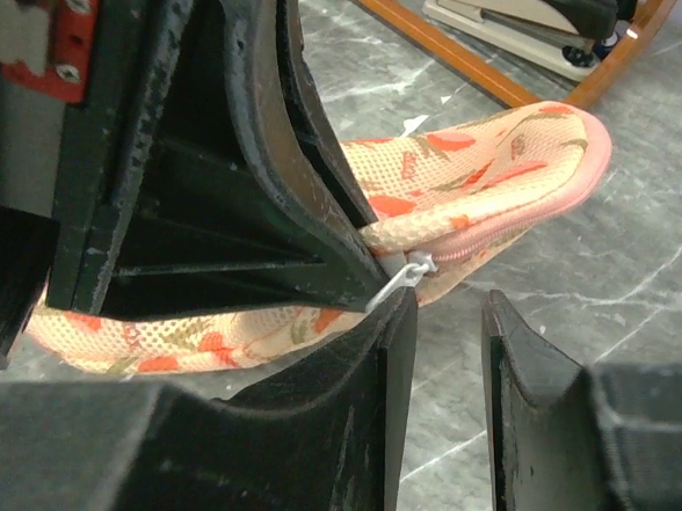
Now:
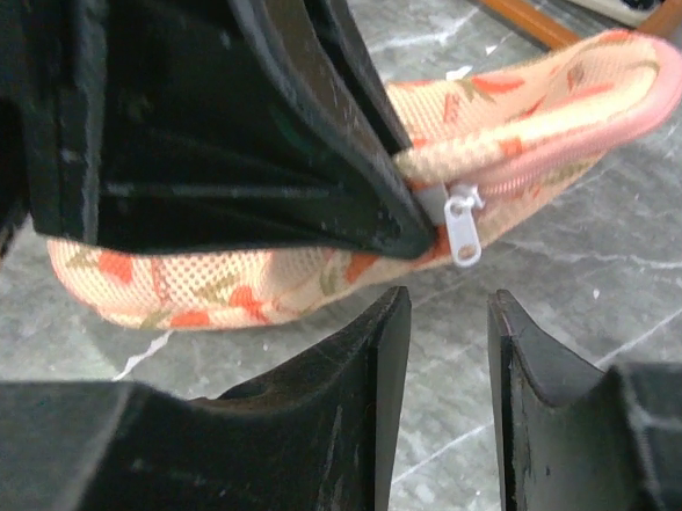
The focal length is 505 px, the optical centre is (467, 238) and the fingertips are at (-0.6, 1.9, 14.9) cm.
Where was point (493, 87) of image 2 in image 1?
[447, 145]
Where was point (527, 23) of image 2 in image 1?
[478, 76]
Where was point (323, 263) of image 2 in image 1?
[294, 316]
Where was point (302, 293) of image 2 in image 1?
[272, 342]
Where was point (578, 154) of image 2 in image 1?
[516, 227]
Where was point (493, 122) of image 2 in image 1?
[447, 184]
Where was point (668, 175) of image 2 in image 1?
[607, 218]
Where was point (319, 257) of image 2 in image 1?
[291, 311]
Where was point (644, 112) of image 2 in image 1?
[571, 190]
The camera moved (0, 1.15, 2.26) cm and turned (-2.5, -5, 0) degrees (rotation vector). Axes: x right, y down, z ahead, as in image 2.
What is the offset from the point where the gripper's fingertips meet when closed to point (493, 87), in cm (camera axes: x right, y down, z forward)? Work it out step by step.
Match in image 1: (447, 145)
Lens distortion: small
Without the rotation = (447, 145) rotated by (2.5, 5, 0) degrees = (491, 122)
Disparity in y = 122 − 87 = 35 px
Pixels from centre = 122 − 238 = -116 px
Depth = (focal length × move down − pixels from centre × move ahead) ÷ disparity = (505 × 1.15 − (-116) × 2.26) ÷ 35 = (580.75 − (-262.16)) ÷ 35 = 842.91 ÷ 35 = 24.1 cm
Right of the camera = (x − centre x) × depth ÷ focal length = (493 − 467) × 24.1 ÷ 505 = 1.2 cm
Down from the camera = (y − centre y) × depth ÷ focal length = (87 − 238) × 24.1 ÷ 505 = -7.2 cm
Offset = (right, down, depth) − fingertips = (1.2, -7.2, 24.1) − (-0.6, 1.9, 14.9) = (1.8, -9.1, 9.2) cm
Between the fingers? no
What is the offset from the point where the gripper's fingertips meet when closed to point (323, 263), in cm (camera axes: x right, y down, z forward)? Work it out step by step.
Match in image 1: (294, 316)
Lens distortion: small
Without the rotation = (294, 316) rotated by (2.5, 5, 0) degrees = (343, 292)
Disparity in y = 292 − 263 = 29 px
Pixels from centre = 292 − 238 = 54 px
Depth = (focal length × move down − pixels from centre × move ahead) ÷ disparity = (505 × 1.15 − 54 × 2.26) ÷ 29 = (580.75 − 122.04) ÷ 29 = 458.71 ÷ 29 = 15.8 cm
Right of the camera = (x − centre x) × depth ÷ focal length = (323 − 467) × 15.8 ÷ 505 = -4.5 cm
Down from the camera = (y − centre y) × depth ÷ focal length = (263 − 238) × 15.8 ÷ 505 = 0.8 cm
Offset = (right, down, depth) − fingertips = (-4.5, 0.8, 15.8) − (-0.6, 1.9, 14.9) = (-3.9, -1.1, 0.9) cm
Between the fingers? maybe
